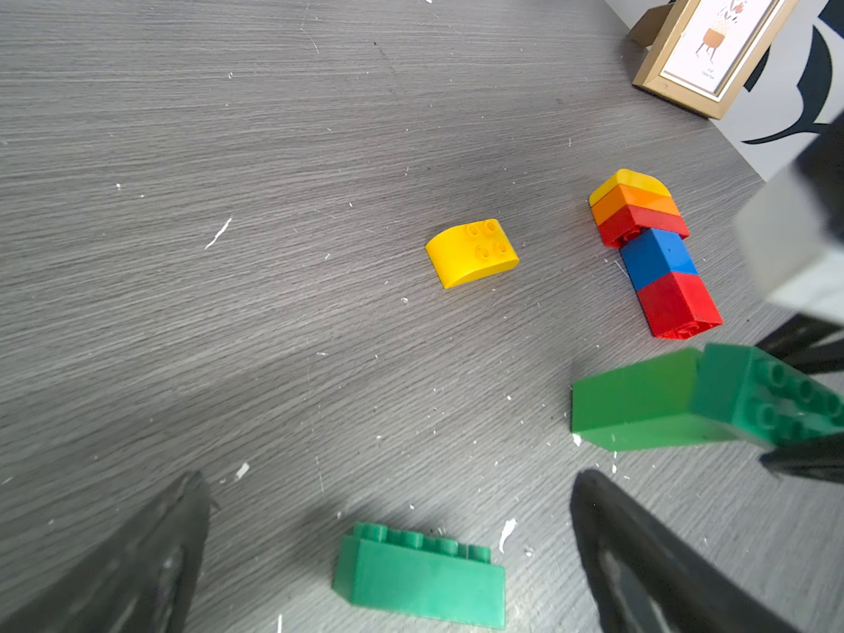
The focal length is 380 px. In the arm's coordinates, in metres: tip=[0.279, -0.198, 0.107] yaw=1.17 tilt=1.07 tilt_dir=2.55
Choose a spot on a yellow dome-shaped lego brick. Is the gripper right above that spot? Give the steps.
Yellow dome-shaped lego brick: pixel (470, 251)
Going straight down, the gripper lands at: (315, 513)
Error right in the image: about 0.082 m
Error up in the image: about 0.137 m
Image right, in the arm's axes = (cos(yaw), sin(yaw)) = (cos(1.17), sin(1.17)) = (0.390, 0.921)
Image up, in the arm's axes = (-sin(yaw), cos(yaw)) = (-0.921, 0.390)
Move = error right * image right + error up * image up = 0.082 * (0.390, 0.921) + 0.137 * (-0.921, 0.390) = (-0.094, 0.129) m
New position = tip + move = (0.279, -0.198) + (-0.094, 0.129) = (0.185, -0.069) m
Length of the move = sqrt((-0.094)^2 + 0.129^2) = 0.160 m
Lined up (within 0.02 m)? 0.160 >= 0.02, so no
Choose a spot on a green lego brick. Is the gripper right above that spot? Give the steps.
Green lego brick: pixel (754, 393)
Going straight down, the gripper lands at: (315, 513)
Error right in the image: about 0.154 m
Error up in the image: about 0.036 m
Image right, in the arm's axes = (cos(yaw), sin(yaw)) = (cos(1.17), sin(1.17)) = (0.390, 0.921)
Image up, in the arm's axes = (-sin(yaw), cos(yaw)) = (-0.921, 0.390)
Move = error right * image right + error up * image up = 0.154 * (0.390, 0.921) + 0.036 * (-0.921, 0.390) = (0.027, 0.156) m
New position = tip + move = (0.279, -0.198) + (0.027, 0.156) = (0.306, -0.042) m
Length of the move = sqrt(0.027^2 + 0.156^2) = 0.158 m
Lined up (within 0.02 m)? 0.158 >= 0.02, so no
